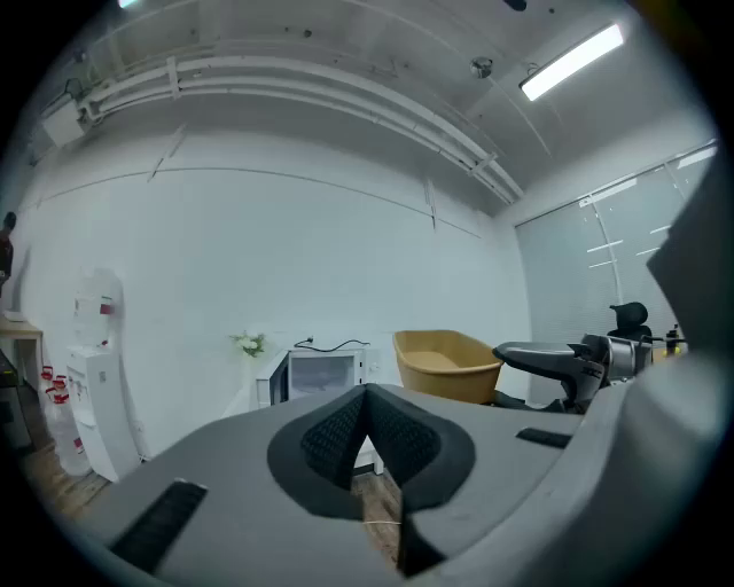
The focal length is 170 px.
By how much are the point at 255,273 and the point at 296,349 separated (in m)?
0.607

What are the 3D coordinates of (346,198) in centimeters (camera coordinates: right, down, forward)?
(-17.4, -79.4, 133.9)

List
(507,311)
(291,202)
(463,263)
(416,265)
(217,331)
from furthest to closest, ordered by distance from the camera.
1. (507,311)
2. (463,263)
3. (416,265)
4. (291,202)
5. (217,331)

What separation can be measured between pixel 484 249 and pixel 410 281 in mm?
1467

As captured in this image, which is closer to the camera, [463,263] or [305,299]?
[305,299]

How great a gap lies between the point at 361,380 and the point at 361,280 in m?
0.707

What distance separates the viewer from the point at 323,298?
1135 millimetres

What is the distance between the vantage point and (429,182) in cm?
178.8

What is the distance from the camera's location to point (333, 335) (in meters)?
1.114

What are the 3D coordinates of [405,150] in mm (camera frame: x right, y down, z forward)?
(476, -1807, 1796)

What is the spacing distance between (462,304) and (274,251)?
69.55 inches

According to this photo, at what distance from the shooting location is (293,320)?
1.036 m

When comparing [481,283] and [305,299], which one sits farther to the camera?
[481,283]

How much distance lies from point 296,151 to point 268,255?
103.2 centimetres

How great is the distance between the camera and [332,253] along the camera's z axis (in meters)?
1.211

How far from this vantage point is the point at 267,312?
98.4cm

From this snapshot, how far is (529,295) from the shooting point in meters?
1.896

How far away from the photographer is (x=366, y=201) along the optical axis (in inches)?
55.60

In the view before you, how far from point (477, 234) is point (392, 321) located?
180.4 cm

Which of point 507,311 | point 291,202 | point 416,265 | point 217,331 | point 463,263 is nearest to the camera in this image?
point 217,331

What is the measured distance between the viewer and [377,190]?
1483 mm

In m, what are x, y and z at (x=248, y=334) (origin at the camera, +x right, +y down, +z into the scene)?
(-0.717, 0.245, 0.908)

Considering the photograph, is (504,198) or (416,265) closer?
(416,265)
